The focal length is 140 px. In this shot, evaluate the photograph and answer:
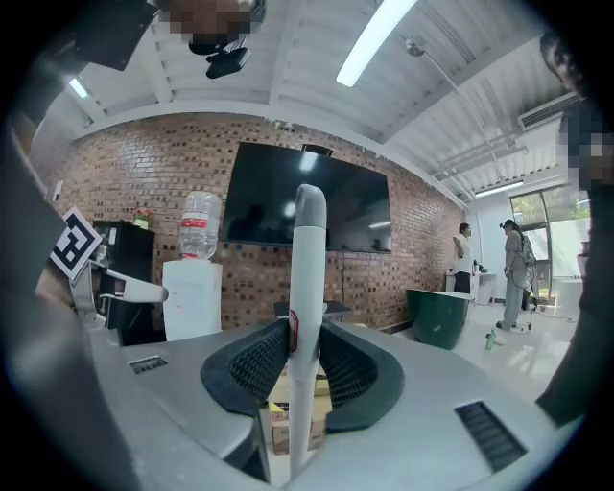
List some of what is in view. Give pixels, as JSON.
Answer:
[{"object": "handle", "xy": [307, 279]}]

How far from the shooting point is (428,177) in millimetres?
2276

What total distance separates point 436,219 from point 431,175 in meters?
1.103

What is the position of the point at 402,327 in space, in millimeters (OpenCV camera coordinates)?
(1442, 1250, 1683)

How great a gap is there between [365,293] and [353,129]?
97.63 inches

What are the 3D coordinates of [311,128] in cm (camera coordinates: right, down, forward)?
(9.2, -144.1, 154.4)

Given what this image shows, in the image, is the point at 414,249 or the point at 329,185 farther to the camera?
the point at 414,249

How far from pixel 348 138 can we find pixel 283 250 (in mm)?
1767

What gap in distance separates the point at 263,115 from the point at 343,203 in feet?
4.958

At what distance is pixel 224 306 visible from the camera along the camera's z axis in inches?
44.82

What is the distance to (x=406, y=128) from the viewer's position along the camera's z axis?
4.916 feet

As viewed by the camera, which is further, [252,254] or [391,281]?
[391,281]

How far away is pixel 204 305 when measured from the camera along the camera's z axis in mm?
736

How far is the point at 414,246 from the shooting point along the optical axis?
1919 mm

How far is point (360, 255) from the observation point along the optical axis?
1.574m

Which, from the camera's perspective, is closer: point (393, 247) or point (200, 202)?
point (200, 202)

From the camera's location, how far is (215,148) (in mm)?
1201

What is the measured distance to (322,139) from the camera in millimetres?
1577
